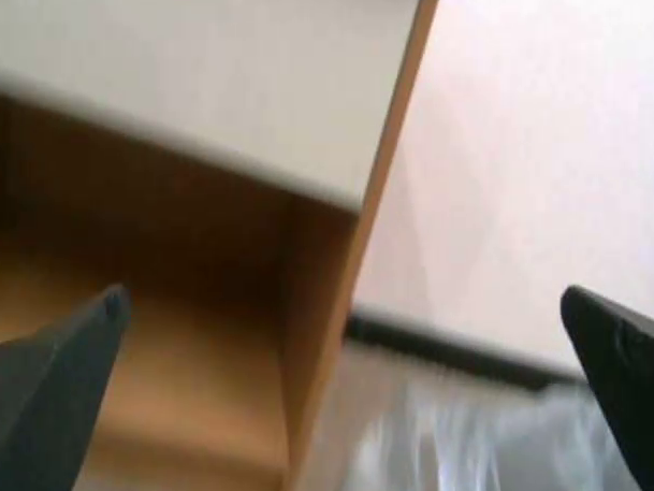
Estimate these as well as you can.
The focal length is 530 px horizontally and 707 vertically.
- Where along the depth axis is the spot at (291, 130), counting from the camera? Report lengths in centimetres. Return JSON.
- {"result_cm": 39.3}
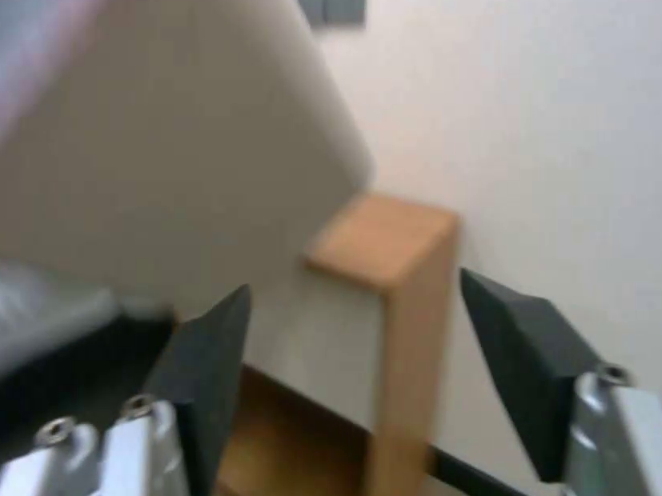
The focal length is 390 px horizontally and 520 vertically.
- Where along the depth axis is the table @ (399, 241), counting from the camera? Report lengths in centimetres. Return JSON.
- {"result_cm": 57.6}
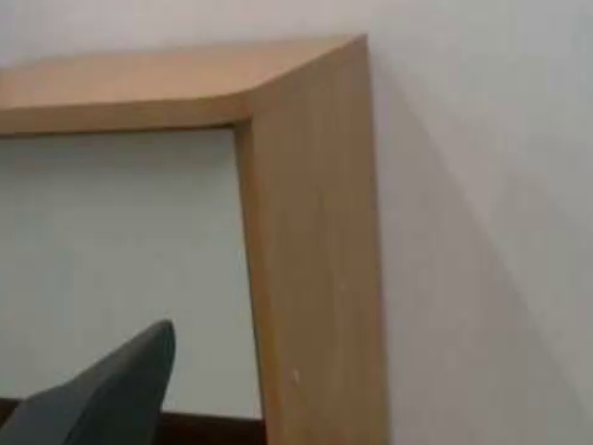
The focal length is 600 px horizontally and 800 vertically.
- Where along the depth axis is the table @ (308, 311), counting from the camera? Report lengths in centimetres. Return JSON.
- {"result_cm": 45.8}
